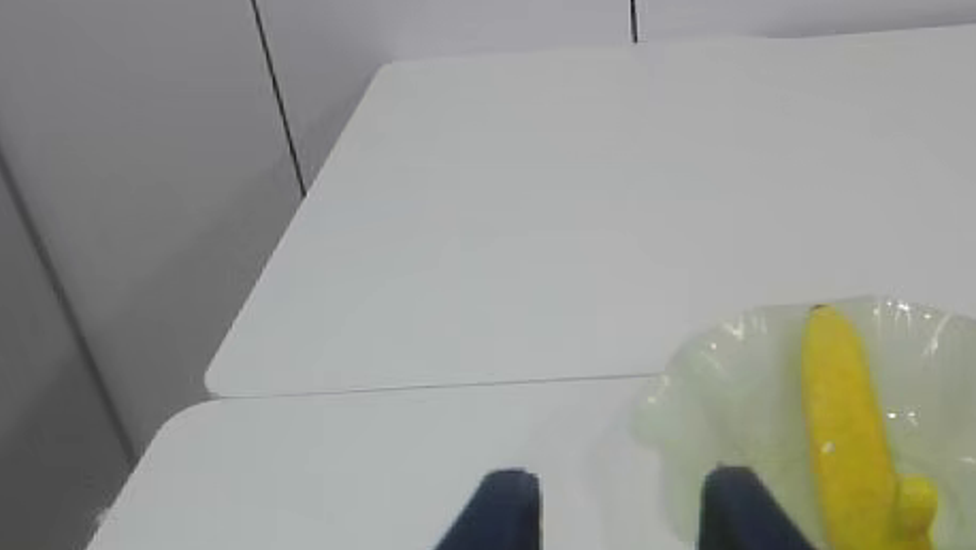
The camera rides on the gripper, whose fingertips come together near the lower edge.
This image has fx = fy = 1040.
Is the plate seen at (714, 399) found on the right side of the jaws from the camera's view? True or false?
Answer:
True.
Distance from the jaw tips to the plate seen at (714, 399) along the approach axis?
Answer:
~39.0 centimetres.
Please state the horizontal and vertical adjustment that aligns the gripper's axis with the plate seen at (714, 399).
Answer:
Right: 5.6 centimetres, down: 19.0 centimetres.
